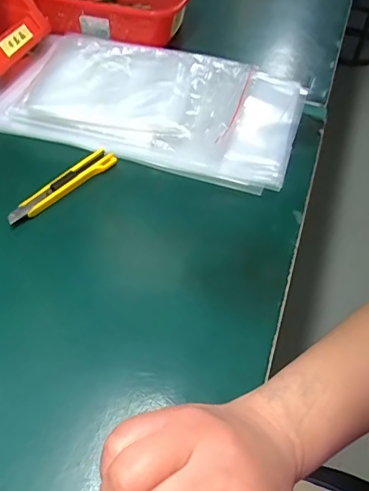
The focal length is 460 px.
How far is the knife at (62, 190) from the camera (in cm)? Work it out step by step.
Edges: (7, 220), (112, 153)
Real size across the view ≈ 11.9 cm
Size in the image = √((112 - 7)² + (220 - 153)²) = 125 px
Distance from the camera = focal length · real size / size in the image = 460 · 11.9 / 125 = 43.8 cm
